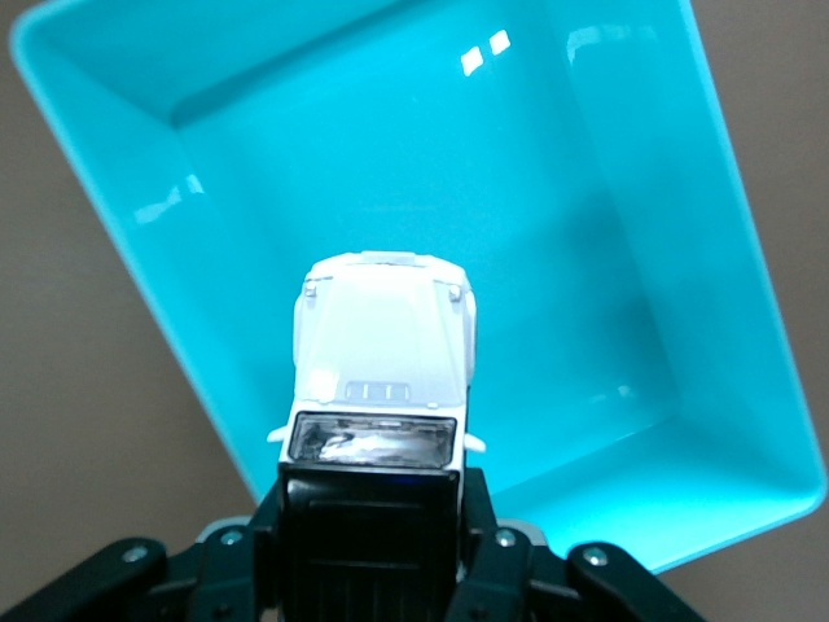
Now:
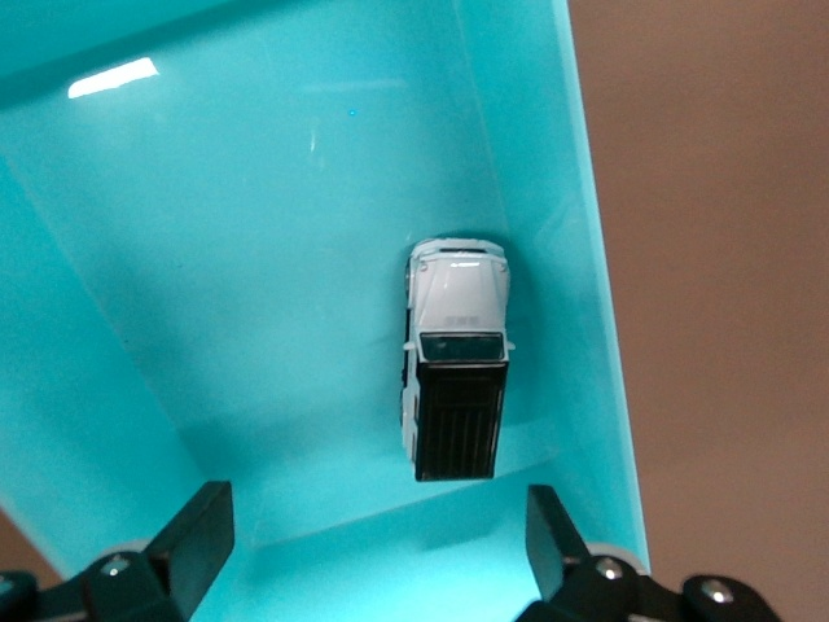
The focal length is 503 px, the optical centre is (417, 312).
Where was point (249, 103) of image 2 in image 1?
[390, 88]
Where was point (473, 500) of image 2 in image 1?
[623, 449]
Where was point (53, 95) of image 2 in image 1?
[242, 103]
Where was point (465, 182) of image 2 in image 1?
[573, 130]
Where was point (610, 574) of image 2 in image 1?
on the gripper
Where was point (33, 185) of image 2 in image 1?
[222, 179]
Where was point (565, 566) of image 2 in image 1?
on the gripper
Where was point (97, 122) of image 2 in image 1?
[273, 120]
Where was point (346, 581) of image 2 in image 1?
hidden
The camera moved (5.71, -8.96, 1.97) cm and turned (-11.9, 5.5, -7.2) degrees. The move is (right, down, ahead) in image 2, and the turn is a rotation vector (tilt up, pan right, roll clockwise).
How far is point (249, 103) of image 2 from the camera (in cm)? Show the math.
Match in image 1: (390, 88)
Lens distortion: small
Without the rotation = (390, 88) rotated by (11.9, -5.5, 7.2) degrees = (374, -60)
Shift in y = -60 - 103 = -163 px
Pixels from centre = -60 - 312 = -372 px
Depth = (focal length × move down - pixels from centre × move ahead) / shift = (503 × (-8.96) - (-372) × 1.97) / (-163) = (-4506.88 - (-732.84)) / (-163) = -3774.04 / (-163) = 23.2 cm
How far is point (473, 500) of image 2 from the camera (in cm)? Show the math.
Match in image 1: (623, 449)
Lens distortion: small
Without the rotation = (623, 449) rotated by (11.9, -5.5, 7.2) degrees = (551, 359)
Shift in y = 359 - 500 = -141 px
Pixels from centre = 359 - 312 = 47 px
Depth = (focal length × move down - pixels from centre × move ahead) / shift = (503 × (-8.96) - 47 × 1.97) / (-141) = (-4506.88 - 92.59) / (-141) = -4599.47 / (-141) = 32.6 cm
